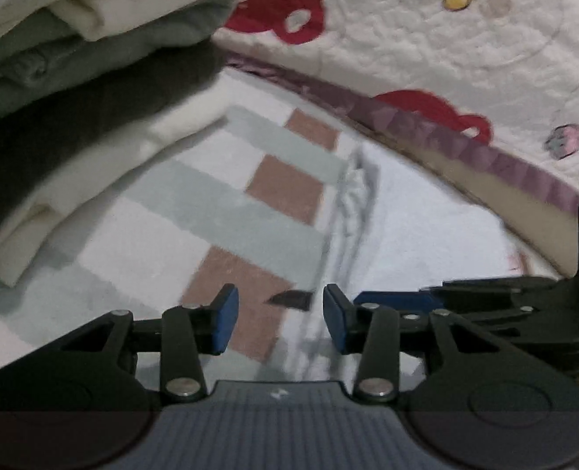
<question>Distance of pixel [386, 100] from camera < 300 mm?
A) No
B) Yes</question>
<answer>A</answer>
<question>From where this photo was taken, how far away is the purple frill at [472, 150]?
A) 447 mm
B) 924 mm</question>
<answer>A</answer>
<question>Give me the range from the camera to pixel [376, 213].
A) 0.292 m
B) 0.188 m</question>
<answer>A</answer>
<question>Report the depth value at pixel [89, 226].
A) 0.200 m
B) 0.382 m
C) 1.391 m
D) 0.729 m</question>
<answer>A</answer>
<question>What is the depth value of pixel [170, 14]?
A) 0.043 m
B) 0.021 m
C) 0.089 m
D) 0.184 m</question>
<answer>D</answer>
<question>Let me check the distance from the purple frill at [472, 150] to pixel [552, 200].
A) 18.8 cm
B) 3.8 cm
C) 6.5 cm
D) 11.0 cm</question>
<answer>A</answer>
